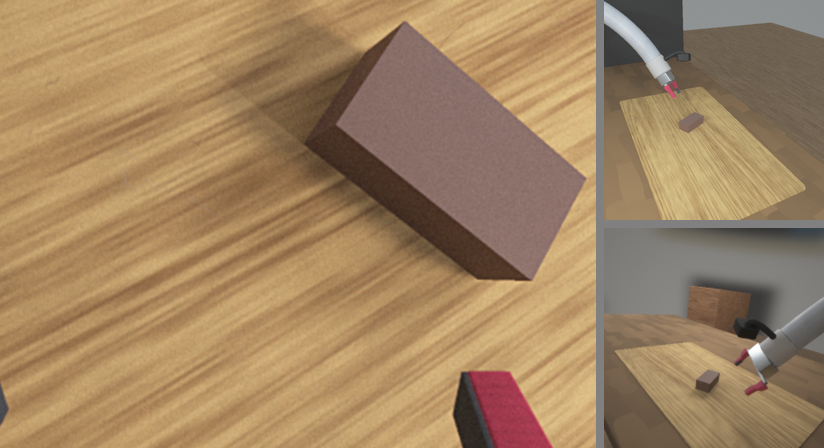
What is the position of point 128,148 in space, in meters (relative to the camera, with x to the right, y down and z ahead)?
(-0.048, -0.021, 0.169)

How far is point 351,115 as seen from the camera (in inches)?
6.43

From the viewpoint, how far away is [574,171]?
0.187 m

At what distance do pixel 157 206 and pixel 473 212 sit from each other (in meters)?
0.091

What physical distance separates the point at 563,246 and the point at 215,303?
0.127m

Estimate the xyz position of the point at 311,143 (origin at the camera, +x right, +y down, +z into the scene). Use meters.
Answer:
(0.004, -0.024, 0.183)

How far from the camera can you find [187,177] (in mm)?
174

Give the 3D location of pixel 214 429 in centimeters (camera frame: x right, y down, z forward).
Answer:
(-2.4, 5.9, 17.2)

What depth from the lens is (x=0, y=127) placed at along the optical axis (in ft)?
0.520

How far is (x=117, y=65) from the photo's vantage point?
0.557 feet

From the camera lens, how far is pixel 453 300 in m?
0.200

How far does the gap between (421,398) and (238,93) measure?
112 mm

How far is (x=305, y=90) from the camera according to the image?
188mm

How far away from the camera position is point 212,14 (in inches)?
7.09

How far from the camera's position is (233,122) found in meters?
0.180
